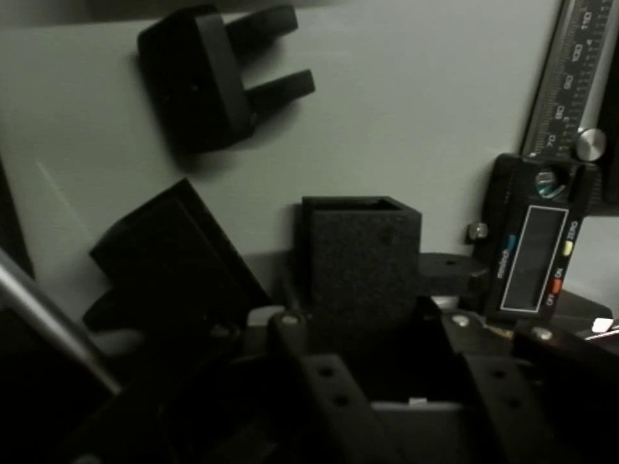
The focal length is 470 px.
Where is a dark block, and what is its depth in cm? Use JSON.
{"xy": [362, 231], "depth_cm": 14.2}
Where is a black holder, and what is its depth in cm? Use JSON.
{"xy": [193, 49], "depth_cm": 13.5}
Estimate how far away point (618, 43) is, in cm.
16.2
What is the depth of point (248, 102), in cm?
14.4
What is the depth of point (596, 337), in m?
0.188
